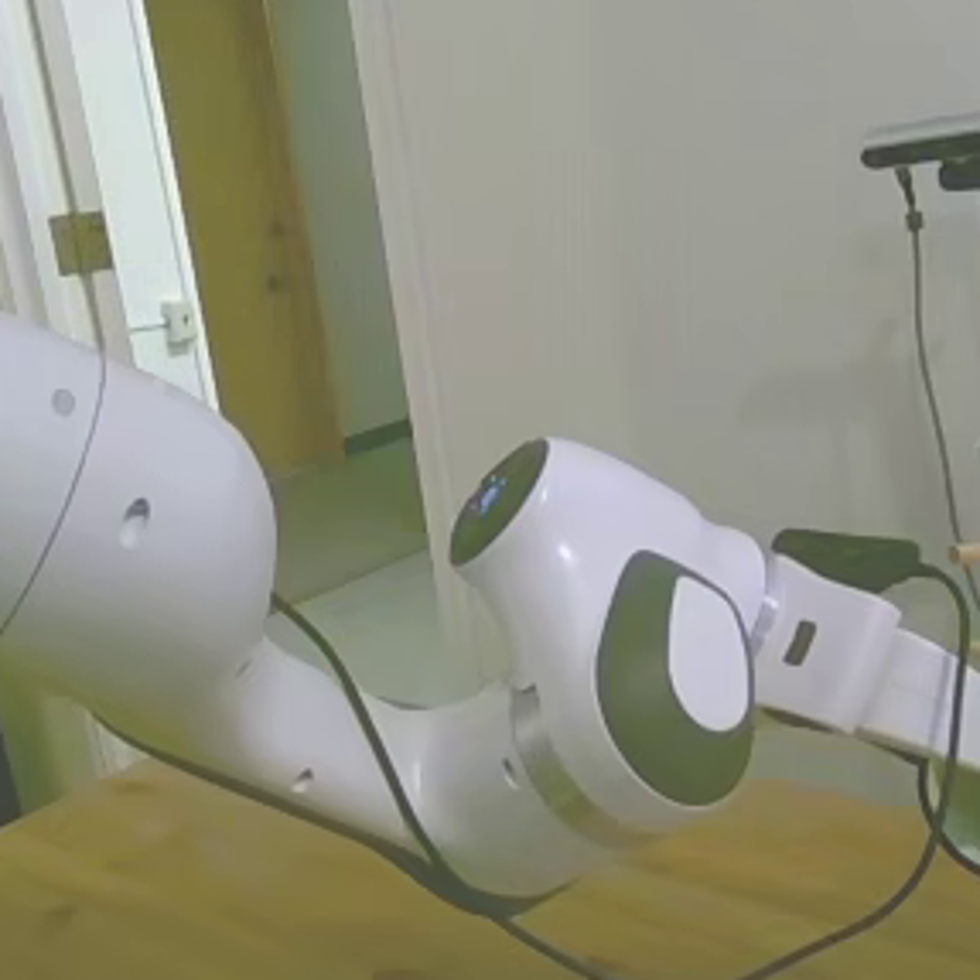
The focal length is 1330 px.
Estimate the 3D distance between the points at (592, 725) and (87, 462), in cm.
22.3
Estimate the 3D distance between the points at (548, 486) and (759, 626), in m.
0.124
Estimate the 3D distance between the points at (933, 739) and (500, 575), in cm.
20.7
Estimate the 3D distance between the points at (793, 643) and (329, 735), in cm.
21.8
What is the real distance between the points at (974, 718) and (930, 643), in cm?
4.0
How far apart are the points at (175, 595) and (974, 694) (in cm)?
35.4
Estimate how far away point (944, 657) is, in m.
0.592
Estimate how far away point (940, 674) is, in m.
0.591
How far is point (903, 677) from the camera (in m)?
0.590
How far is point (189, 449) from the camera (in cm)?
48.7
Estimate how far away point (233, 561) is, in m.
0.501
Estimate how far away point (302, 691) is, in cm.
60.5
